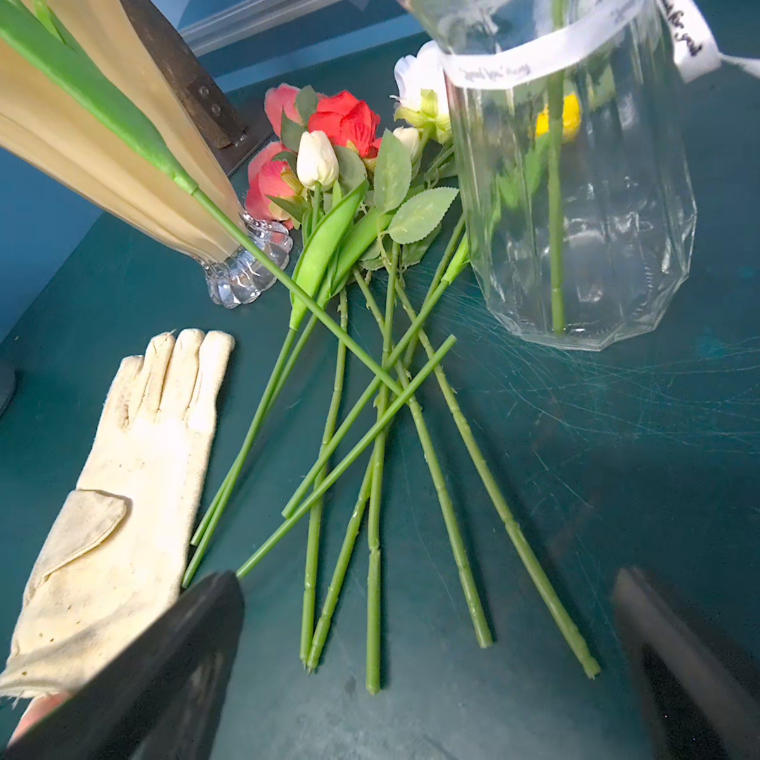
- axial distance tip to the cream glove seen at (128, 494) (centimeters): 18.2
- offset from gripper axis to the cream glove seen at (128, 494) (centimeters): left by 22.2 / down by 13.9
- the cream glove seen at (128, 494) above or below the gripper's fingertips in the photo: above
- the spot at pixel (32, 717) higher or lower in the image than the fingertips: lower
